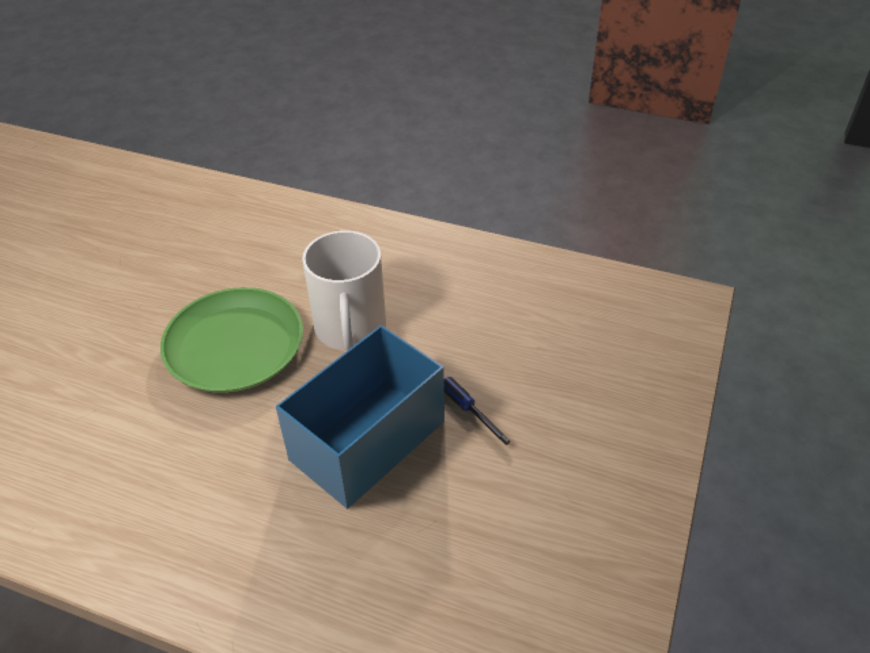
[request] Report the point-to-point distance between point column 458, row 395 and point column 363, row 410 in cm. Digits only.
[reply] 10.3
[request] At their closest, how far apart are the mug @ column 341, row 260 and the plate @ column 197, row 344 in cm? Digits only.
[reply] 1.2
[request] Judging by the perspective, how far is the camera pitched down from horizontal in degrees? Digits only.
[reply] 46
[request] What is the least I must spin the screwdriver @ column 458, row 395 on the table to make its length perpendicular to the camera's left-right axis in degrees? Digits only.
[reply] 37
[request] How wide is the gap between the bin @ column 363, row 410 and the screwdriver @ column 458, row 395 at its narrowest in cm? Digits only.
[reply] 2.1
